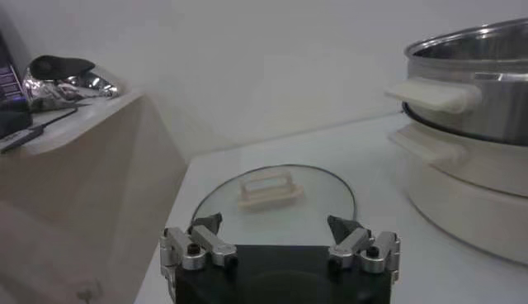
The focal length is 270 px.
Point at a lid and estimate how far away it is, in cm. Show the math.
Location: (275, 202)
Edge pixels: (201, 203), (354, 206)
Apparent size = √((354 - 201)² + (206 - 203)²) = 153 px
Real size ≈ 27.9 cm
Depth = focal length · real size / apparent size = 270 · 27.9 / 153 = 49.2 cm
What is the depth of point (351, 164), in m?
0.546
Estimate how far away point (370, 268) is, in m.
0.140
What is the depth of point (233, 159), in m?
0.673
